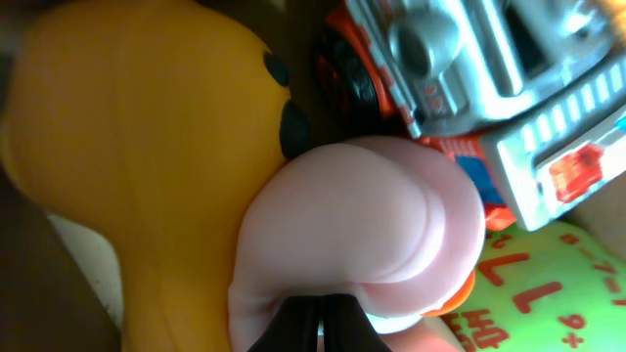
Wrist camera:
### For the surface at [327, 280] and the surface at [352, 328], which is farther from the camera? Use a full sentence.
Between the surface at [352, 328] and the surface at [327, 280], the one that lies farther from the camera is the surface at [327, 280].

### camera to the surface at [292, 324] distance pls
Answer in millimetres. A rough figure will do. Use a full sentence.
From the viewpoint of this photo, the surface at [292, 324] is 65 millimetres away.

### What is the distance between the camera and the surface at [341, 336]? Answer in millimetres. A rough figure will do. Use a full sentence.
Relative to the camera, the surface at [341, 336] sits at a depth of 60 millimetres.

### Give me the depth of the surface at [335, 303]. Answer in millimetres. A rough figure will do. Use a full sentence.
Looking through the camera, the surface at [335, 303] is about 72 millimetres away.

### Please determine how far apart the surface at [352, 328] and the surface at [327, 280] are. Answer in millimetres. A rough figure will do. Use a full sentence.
The surface at [352, 328] and the surface at [327, 280] are 23 millimetres apart.

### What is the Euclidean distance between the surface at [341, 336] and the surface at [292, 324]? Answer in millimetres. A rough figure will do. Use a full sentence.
The distance separating the surface at [341, 336] and the surface at [292, 324] is roughly 11 millimetres.

